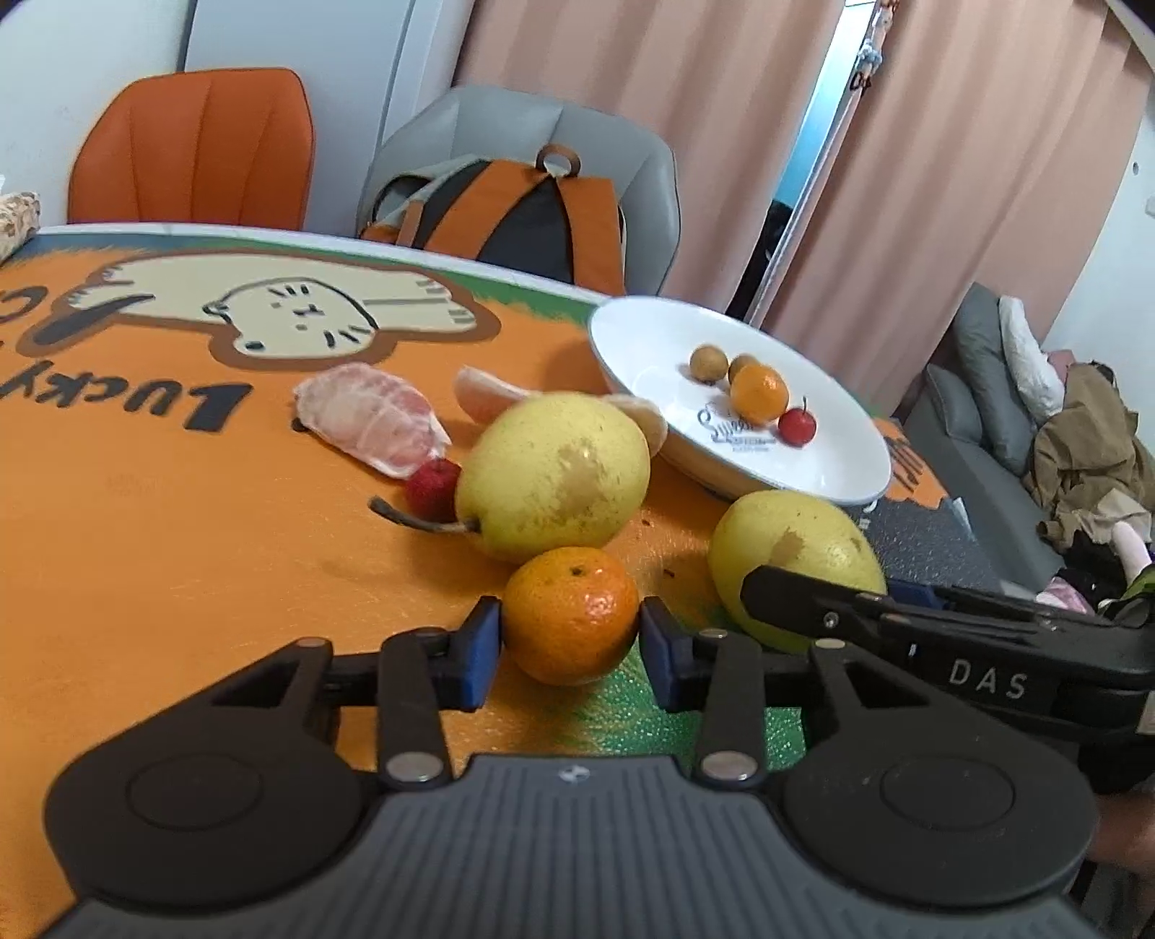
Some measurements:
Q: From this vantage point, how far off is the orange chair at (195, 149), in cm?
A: I'd say 64.0 centimeters.
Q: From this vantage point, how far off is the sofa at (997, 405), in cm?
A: I'd say 145.3 centimeters.
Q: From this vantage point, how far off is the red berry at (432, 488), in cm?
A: I'd say 19.9 centimeters.
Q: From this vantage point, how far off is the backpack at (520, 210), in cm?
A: I'd say 63.6 centimeters.
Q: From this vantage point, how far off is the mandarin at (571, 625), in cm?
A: I'd say 13.2 centimeters.
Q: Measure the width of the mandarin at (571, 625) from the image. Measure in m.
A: Just about 0.036 meters.
